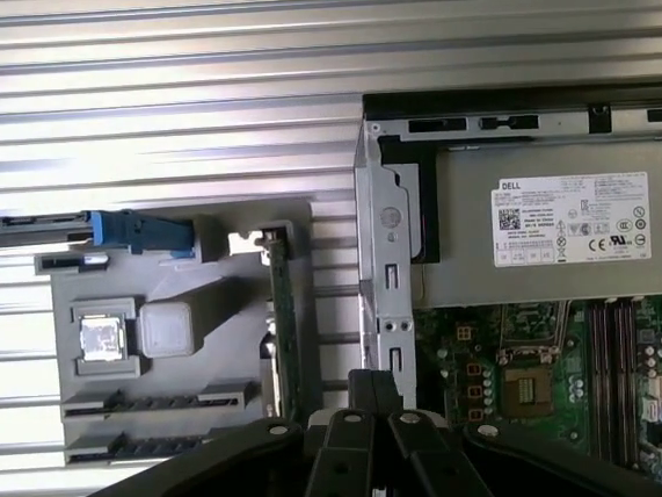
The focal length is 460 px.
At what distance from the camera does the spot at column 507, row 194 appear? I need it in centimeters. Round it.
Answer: 22cm
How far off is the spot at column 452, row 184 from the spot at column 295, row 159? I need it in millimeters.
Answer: 186mm
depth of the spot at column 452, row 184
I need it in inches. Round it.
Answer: 9in
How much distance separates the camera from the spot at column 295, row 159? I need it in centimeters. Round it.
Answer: 38cm
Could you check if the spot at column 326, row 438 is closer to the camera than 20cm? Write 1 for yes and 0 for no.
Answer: 1
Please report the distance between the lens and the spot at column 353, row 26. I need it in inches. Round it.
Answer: 15in
